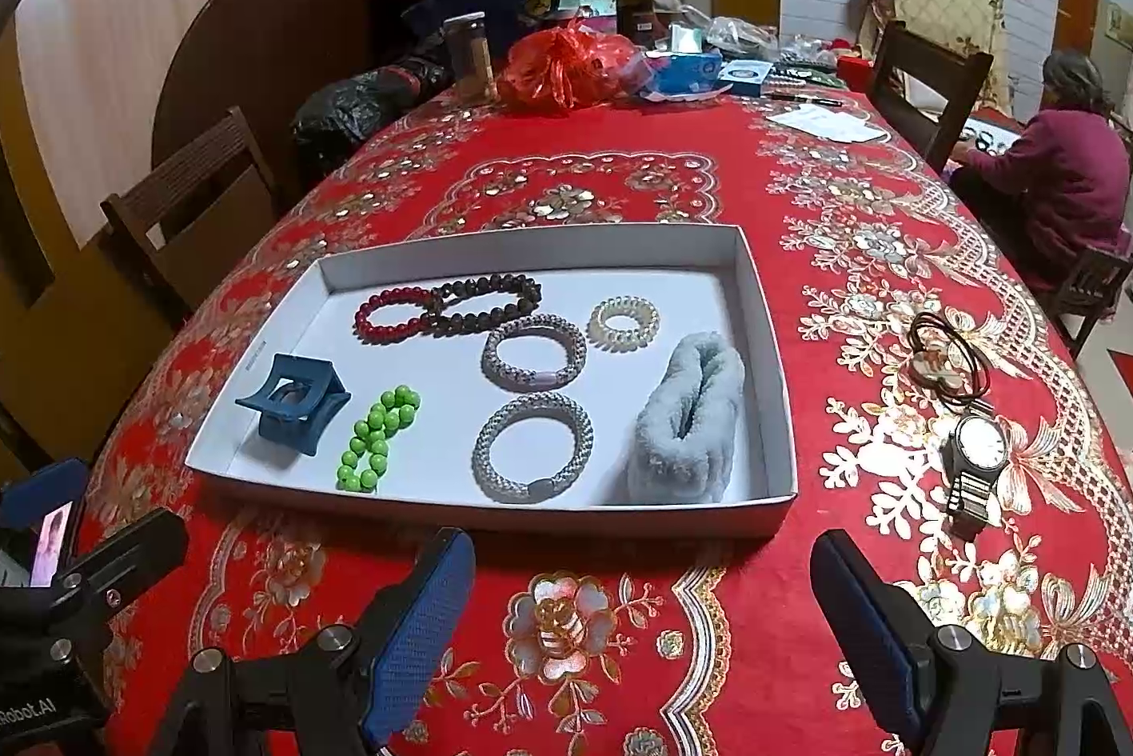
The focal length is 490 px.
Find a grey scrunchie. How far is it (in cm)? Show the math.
Position in the image: (696, 418)
Opposite edges: (640, 412), (737, 428)
Size in the image = √((737 − 640)² + (428 − 412)²) = 98 px
Real size ≈ 3.9 cm
Depth = focal length × real size ÷ size in the image = 490 × 3.9 ÷ 98 = 19.5 cm
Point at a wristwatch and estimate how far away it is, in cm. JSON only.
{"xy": [977, 458], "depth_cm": 21.0}
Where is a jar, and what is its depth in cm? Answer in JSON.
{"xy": [469, 54], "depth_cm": 67.2}
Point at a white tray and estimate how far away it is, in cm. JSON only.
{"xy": [779, 390], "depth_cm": 21.7}
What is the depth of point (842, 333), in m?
0.290
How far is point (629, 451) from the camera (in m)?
0.238
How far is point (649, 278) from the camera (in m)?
0.331
